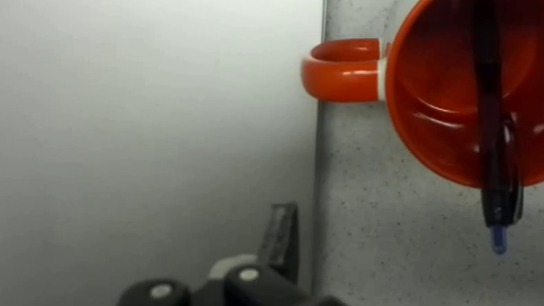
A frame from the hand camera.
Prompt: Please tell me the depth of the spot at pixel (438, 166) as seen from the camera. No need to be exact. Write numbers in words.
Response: eighteen centimetres

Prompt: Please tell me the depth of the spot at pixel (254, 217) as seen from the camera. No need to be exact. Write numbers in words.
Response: thirty centimetres

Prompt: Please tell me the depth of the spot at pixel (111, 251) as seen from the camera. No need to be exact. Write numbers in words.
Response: thirty-two centimetres

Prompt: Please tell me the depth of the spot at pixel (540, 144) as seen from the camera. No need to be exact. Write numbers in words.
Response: twenty centimetres

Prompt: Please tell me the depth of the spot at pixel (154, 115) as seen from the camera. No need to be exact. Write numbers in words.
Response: twenty-nine centimetres

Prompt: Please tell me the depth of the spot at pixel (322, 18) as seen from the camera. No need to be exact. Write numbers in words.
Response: twenty-five centimetres

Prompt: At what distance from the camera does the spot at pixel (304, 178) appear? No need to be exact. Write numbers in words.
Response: twenty-eight centimetres

